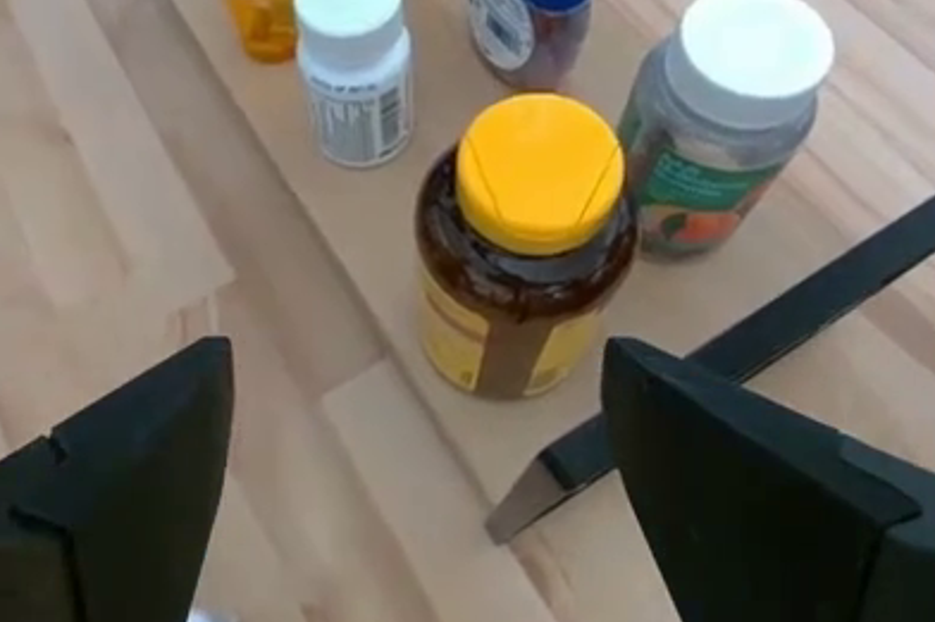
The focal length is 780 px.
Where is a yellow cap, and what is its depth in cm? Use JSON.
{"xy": [535, 241], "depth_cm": 21.6}
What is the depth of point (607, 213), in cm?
21.8
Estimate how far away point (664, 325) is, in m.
0.34
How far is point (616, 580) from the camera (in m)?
0.33
